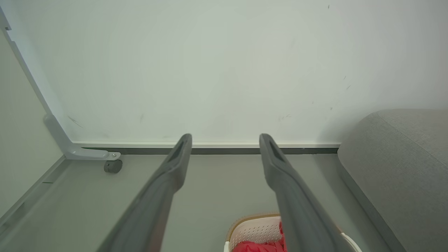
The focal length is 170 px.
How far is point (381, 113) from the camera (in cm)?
54.6
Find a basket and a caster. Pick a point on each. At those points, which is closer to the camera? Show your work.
Basket: at (250, 232), depth ≈ 45.6 cm
Caster: at (112, 166), depth ≈ 65.8 cm
Depths: 45.6 < 65.8
Answer: basket
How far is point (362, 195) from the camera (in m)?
0.564
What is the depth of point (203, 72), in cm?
58.1
